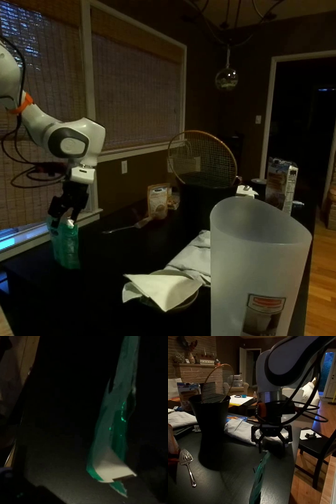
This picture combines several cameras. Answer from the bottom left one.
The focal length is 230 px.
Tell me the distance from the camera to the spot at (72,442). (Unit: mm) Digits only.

344

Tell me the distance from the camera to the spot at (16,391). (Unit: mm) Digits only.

1091

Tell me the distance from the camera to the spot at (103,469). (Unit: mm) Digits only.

172

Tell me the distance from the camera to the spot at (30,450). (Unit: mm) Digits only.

344

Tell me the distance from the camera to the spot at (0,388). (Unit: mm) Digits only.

1080

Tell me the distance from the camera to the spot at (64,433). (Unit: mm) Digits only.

343

